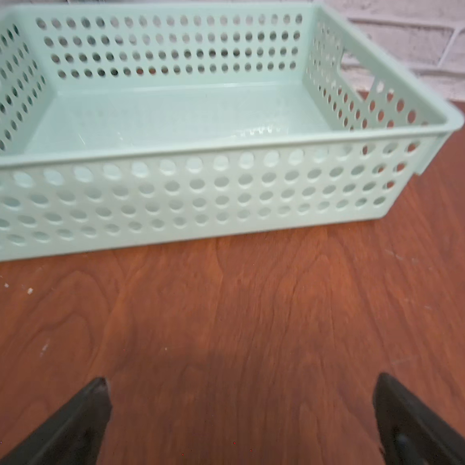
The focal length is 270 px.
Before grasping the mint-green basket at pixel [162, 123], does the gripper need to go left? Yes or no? Yes
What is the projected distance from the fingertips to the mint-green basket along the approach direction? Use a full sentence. Counting only the direction the gripper points, the mint-green basket is ahead of the jaw tips by 249 mm.
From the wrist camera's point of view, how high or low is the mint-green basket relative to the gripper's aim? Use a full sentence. Looking through the wrist camera, the vertical separation between the gripper's forward line and the mint-green basket is 49 mm up.
